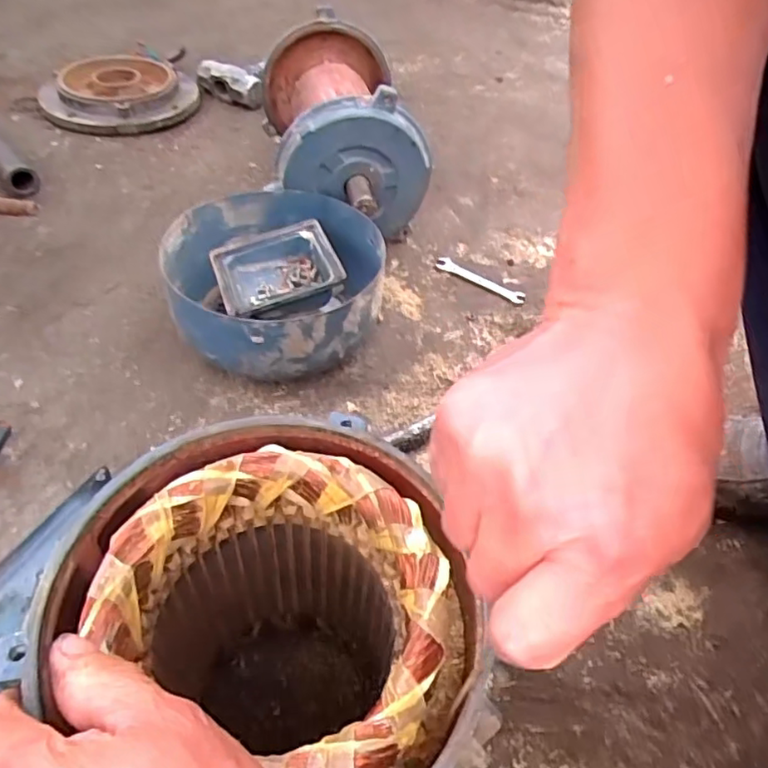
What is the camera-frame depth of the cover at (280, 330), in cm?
64.2
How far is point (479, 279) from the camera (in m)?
0.745
